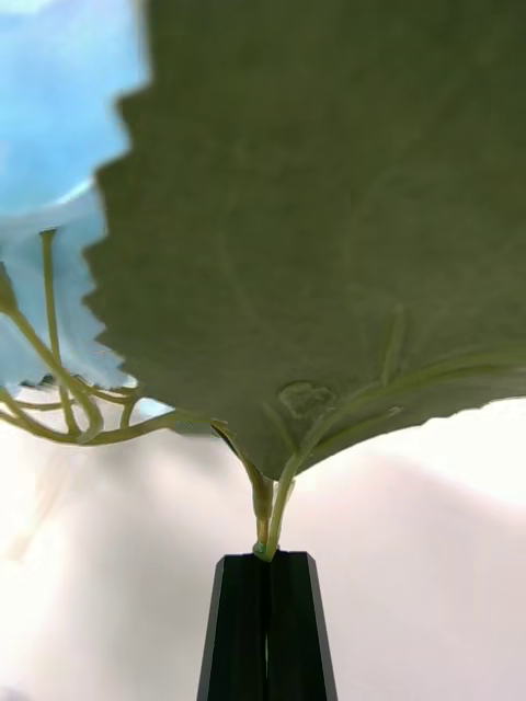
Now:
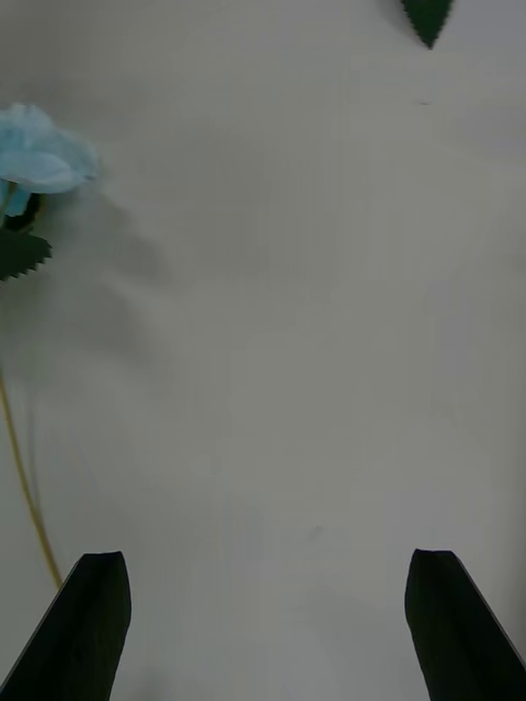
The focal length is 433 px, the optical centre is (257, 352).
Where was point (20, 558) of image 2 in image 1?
out of view
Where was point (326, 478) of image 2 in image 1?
out of view
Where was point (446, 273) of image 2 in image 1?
out of view
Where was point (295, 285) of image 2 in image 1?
out of view
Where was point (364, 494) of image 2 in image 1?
out of view
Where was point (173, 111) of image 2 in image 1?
out of view
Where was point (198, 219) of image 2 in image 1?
out of view
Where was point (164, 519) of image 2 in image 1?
out of view
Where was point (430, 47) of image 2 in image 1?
out of view
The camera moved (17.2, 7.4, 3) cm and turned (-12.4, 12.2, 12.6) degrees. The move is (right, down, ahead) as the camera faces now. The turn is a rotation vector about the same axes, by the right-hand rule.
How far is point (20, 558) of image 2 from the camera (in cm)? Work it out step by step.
Match in image 1: out of view, so can't triangulate
Estimated depth ≈ 27.4 cm
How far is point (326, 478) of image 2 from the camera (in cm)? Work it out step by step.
Match in image 1: out of view, so can't triangulate
Estimated depth ≈ 22.7 cm
